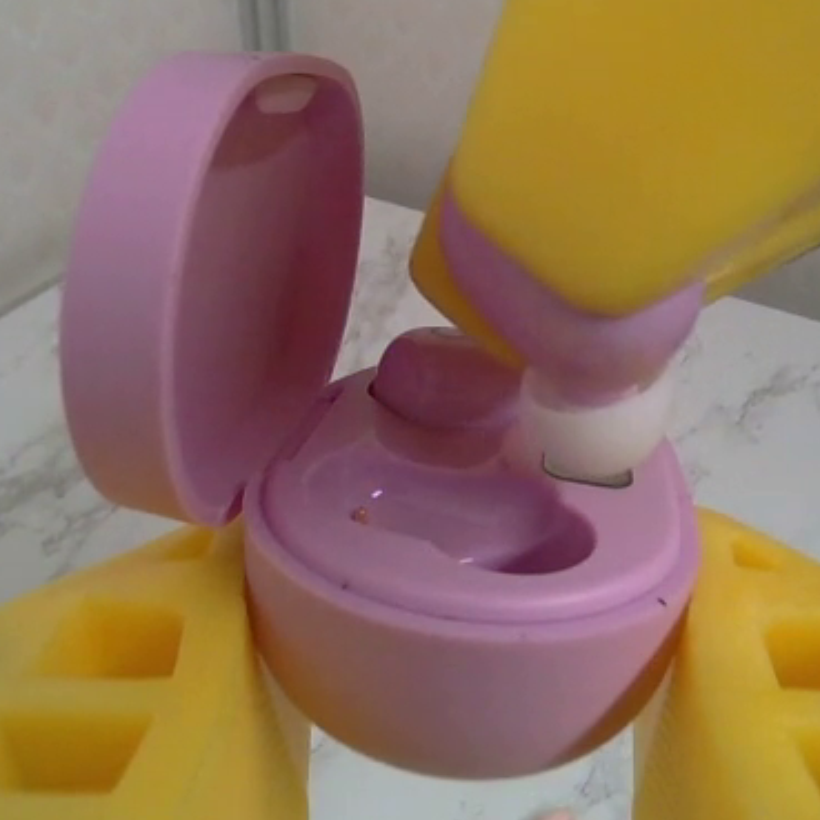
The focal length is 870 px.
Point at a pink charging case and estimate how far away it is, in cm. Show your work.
Location: (470, 612)
Opposite edges: (105, 145), (612, 732)
Span in pixels = √((612 - 105)² + (732 - 145)²) = 776 px
Real span ≈ 5.6 cm
Depth = focal length × real span / span in pixels = 870 × 5.6 / 776 = 6.3 cm
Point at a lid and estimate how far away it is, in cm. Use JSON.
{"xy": [212, 261], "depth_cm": 8.3}
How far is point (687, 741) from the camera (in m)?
0.061
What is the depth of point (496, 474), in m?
0.078
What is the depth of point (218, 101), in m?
0.062
